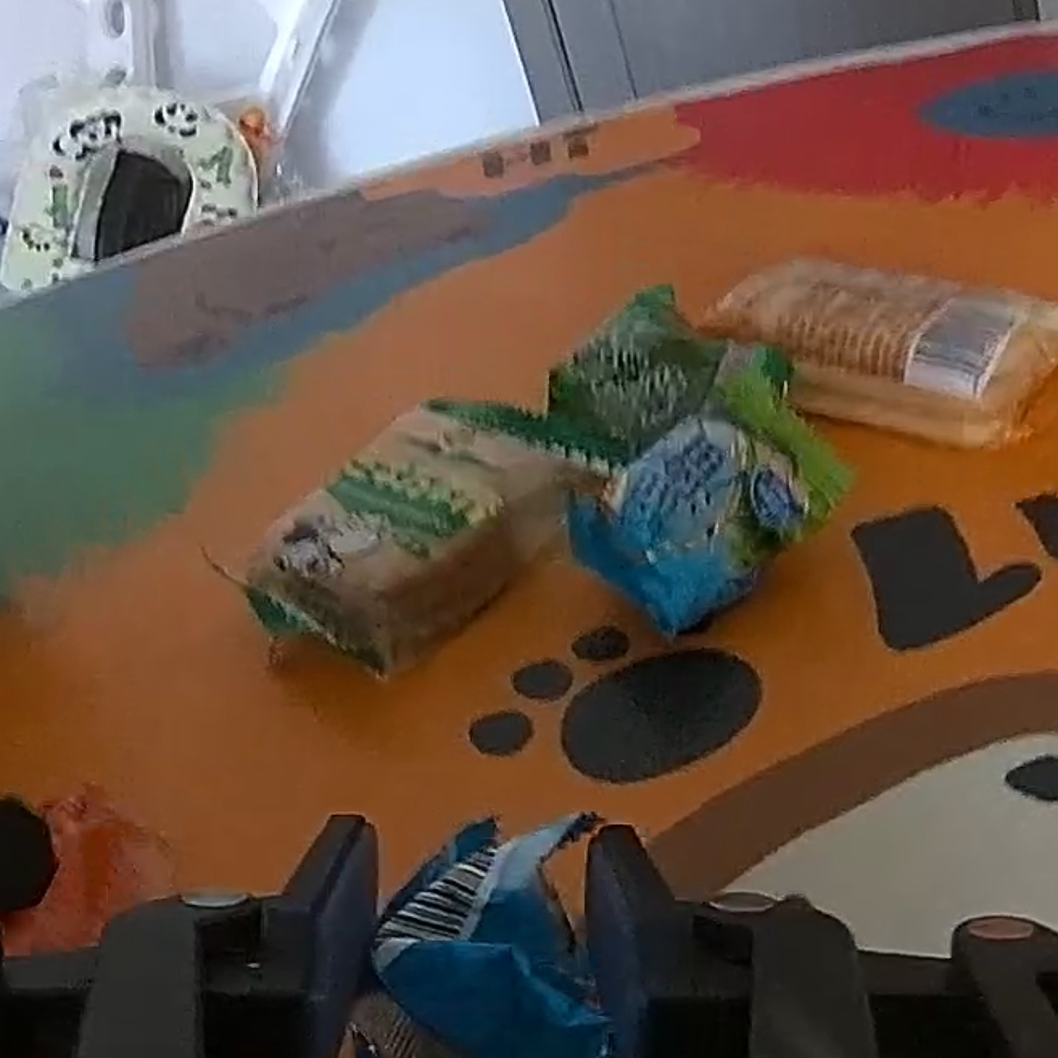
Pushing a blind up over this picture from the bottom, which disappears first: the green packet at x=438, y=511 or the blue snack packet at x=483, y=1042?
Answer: the blue snack packet
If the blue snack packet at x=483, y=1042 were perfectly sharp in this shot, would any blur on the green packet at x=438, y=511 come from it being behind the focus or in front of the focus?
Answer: behind the focus
